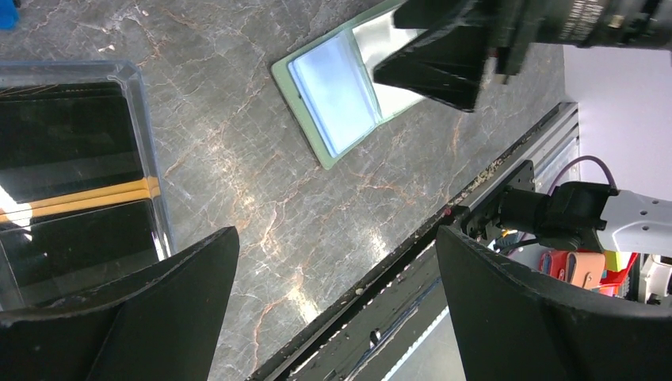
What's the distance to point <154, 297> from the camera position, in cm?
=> 8.1
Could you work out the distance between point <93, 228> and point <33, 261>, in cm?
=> 3.4
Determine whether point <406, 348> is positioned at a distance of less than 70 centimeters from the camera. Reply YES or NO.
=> YES
